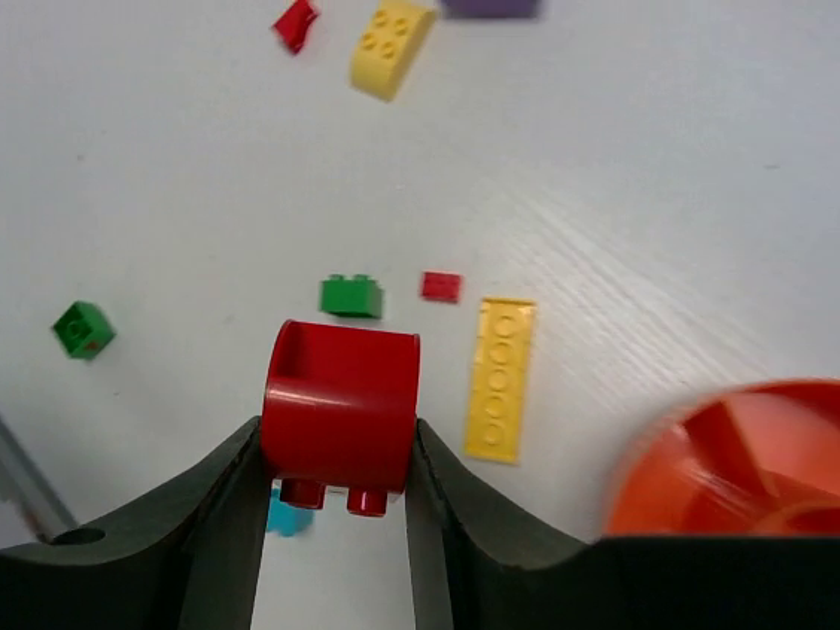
The long yellow plate at x=501, y=364 measures 3.0 cm across.
The real width of the green brick at x=355, y=297 is roughly 2.3 cm.
End to end, the long yellow plate at x=501, y=364 spans about 9.6 cm.
The long yellow plate at x=501, y=364 lies at roughly 34.6 cm from the camera.
